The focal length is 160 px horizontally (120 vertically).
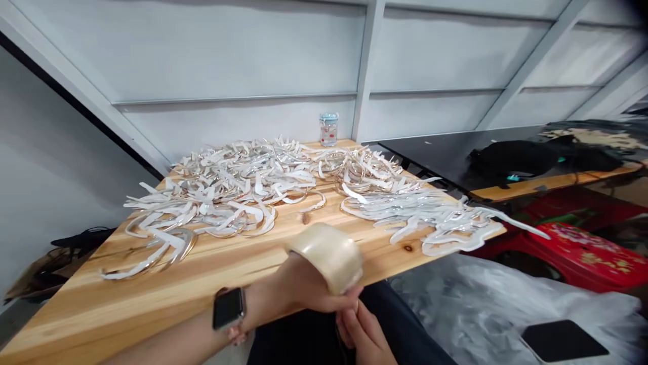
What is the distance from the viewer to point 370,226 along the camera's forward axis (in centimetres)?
33.6

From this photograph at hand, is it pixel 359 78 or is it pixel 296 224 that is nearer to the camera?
pixel 296 224

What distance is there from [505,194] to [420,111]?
2.199ft

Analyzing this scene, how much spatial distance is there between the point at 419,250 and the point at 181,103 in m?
0.950

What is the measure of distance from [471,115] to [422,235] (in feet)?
3.814

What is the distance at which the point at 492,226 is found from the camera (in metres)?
0.336

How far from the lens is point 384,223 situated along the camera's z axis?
341 millimetres

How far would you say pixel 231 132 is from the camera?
0.673 m

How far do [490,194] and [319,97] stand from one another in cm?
76.7

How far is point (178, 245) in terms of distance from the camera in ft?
1.009

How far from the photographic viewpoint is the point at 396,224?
1.118 feet

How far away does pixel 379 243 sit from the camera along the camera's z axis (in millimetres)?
304

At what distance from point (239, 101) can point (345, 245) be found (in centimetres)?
77.3

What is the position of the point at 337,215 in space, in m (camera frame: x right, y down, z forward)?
(0.027, 0.101, 0.369)

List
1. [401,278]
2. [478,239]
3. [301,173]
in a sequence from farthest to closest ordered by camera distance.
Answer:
[401,278], [301,173], [478,239]

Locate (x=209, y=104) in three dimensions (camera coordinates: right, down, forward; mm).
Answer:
(-445, -401, 613)

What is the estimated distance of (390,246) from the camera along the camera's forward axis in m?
0.300

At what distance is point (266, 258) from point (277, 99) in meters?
0.747

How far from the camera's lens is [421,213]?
1.171 ft

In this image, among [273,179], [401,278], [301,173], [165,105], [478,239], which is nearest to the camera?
[478,239]

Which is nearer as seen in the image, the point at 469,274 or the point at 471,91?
the point at 469,274

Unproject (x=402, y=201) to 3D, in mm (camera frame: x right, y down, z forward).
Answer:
(186, 60, 385)
